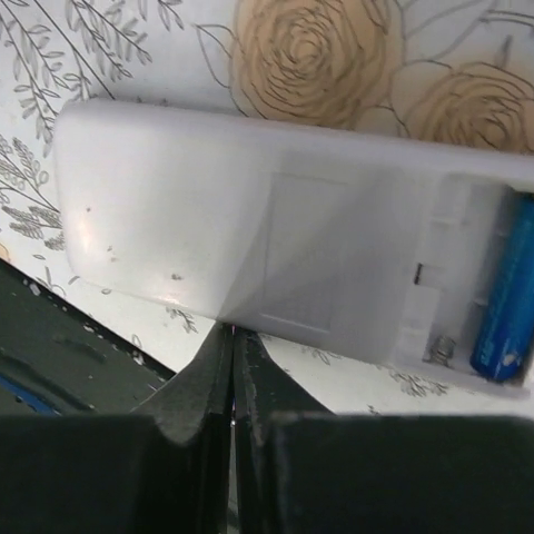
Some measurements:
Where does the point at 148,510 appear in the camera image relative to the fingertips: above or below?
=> Below.
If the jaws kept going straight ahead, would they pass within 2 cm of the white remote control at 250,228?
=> Nope.
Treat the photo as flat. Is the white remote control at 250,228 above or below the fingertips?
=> Above.
